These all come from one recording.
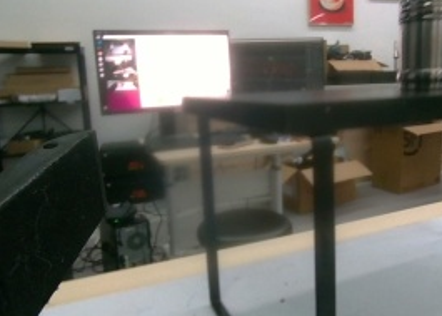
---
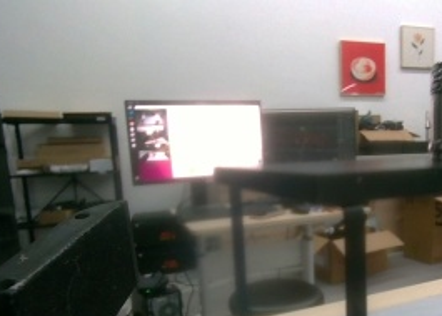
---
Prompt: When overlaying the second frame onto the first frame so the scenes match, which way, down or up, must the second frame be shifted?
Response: up

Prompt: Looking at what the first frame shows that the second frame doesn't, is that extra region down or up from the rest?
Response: down

